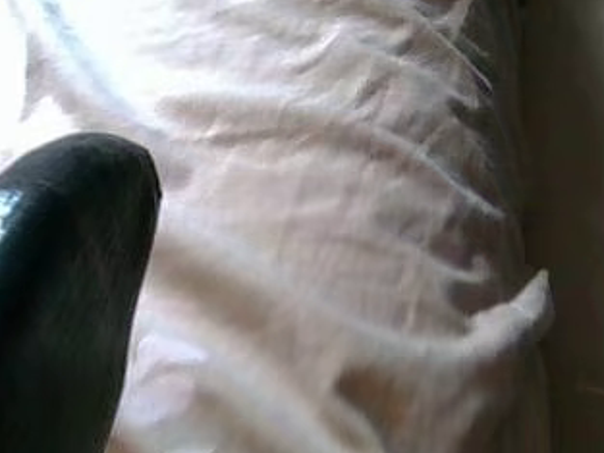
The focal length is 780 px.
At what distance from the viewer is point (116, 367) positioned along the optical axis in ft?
0.290

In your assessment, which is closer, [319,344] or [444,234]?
[319,344]

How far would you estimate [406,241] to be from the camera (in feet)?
0.802

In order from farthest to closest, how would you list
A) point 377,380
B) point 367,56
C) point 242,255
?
1. point 367,56
2. point 242,255
3. point 377,380

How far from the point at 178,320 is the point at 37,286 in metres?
0.164

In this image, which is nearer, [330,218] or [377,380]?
[377,380]

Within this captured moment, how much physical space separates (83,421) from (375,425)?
0.126 m

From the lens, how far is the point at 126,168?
92mm

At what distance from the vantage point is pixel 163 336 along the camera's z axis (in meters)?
0.226

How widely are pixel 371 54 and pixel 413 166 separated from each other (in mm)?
59

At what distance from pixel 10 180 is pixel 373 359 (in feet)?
0.475

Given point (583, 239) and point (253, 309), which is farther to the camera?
point (583, 239)

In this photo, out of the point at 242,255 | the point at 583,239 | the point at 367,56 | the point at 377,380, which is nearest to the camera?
the point at 377,380

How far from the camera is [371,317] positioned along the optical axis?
0.221 metres

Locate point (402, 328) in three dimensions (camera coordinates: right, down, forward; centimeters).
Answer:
(2.8, 2.9, 21.9)

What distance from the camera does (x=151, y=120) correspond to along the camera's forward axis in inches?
11.86

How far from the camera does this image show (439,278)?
237mm

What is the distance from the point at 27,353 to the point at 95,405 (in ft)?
0.058

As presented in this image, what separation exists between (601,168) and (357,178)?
0.220 metres

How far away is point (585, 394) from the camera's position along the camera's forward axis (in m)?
0.334

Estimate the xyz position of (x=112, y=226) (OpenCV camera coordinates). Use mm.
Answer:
(-20, 0, 85)

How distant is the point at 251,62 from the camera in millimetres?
313

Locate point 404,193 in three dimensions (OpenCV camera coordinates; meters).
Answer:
(0.034, -0.011, 0.258)
